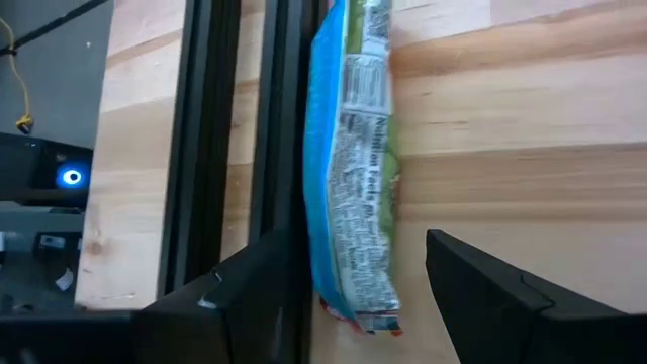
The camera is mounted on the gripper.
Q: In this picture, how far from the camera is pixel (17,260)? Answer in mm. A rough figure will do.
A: approx. 1689 mm
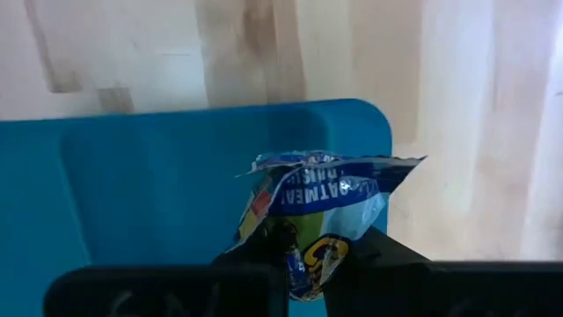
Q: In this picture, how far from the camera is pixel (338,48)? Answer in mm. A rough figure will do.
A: approx. 171 mm
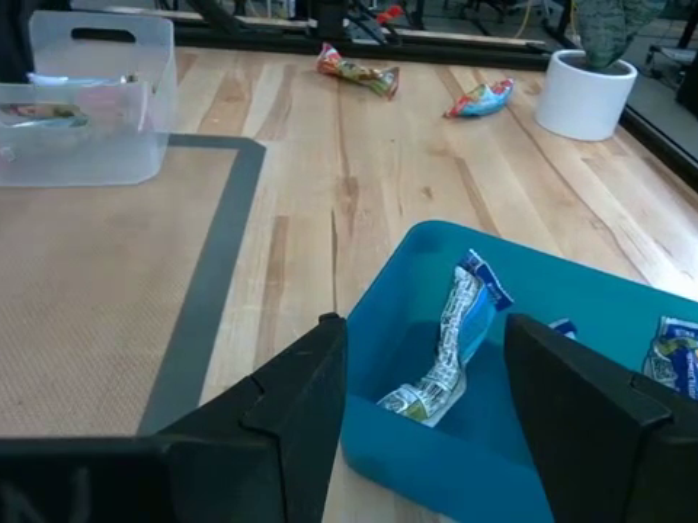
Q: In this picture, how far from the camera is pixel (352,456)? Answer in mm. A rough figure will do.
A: approx. 209 mm
